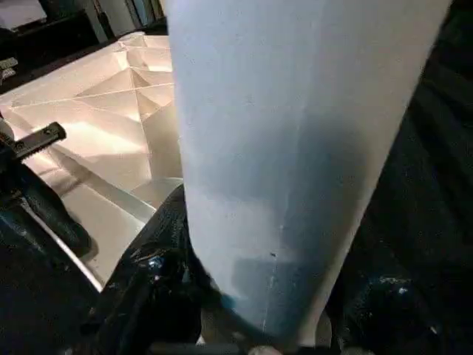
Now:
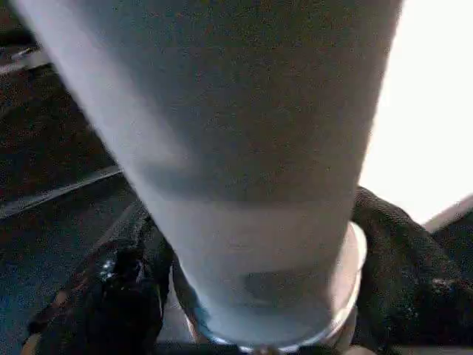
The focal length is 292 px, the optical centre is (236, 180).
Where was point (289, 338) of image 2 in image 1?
out of view
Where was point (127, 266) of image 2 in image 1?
on the gripper
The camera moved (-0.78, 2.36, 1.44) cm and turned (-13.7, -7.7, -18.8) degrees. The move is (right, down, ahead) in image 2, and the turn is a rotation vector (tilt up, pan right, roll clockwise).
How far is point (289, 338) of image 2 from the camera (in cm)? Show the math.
Match in image 1: out of view, so can't triangulate
Depth by eye ≈ 7.8 cm
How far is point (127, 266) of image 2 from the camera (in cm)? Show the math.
Match in image 1: it moves with the camera, so can't triangulate
Depth by eye ≈ 7.0 cm
